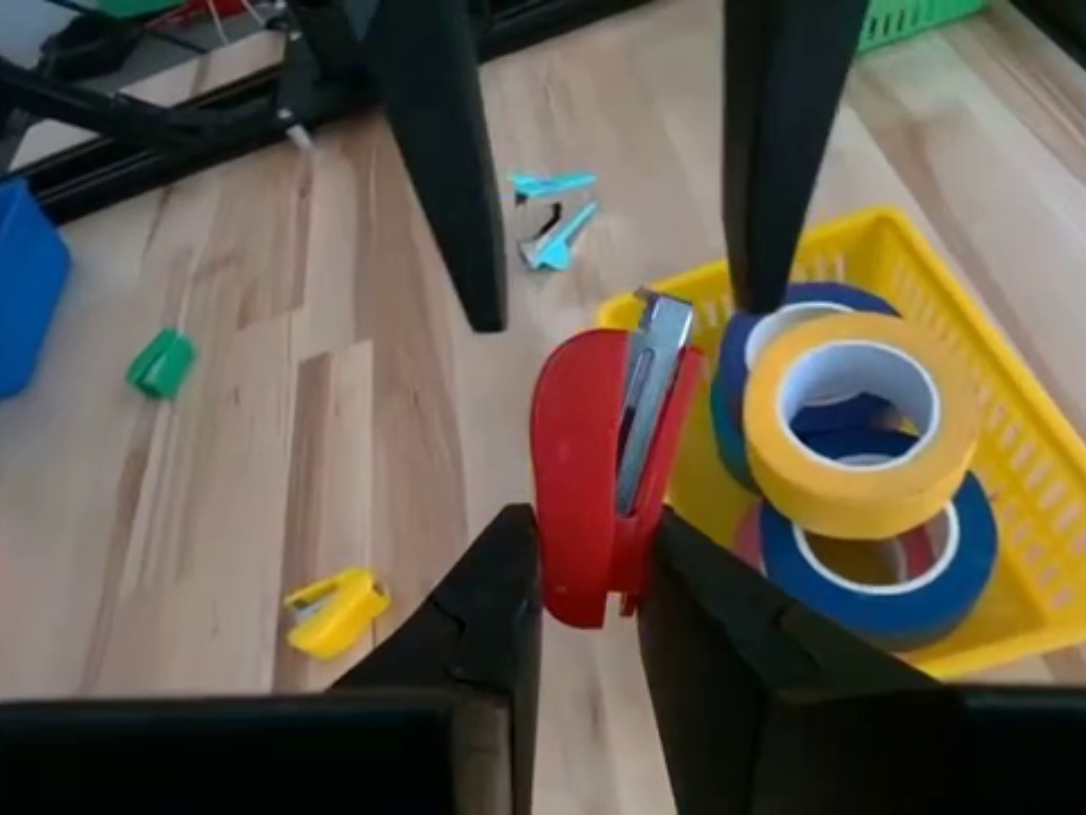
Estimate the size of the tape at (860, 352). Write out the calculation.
Physical span ≈ 6.5 cm
Edges: (860, 313), (860, 537)
Span in the image = 537 - 313 = 224 px
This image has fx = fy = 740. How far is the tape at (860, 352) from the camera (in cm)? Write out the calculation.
Depth = focal length × physical span / span in the image = 740 × 6.5 / 224 = 21.5 cm
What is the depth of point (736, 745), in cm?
6.5
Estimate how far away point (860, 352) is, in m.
0.210
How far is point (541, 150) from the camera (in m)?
0.429
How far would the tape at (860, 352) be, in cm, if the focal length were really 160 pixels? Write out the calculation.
Depth = focal length × physical span / span in the image = 160 × 6.5 / 224 = 4.6 cm
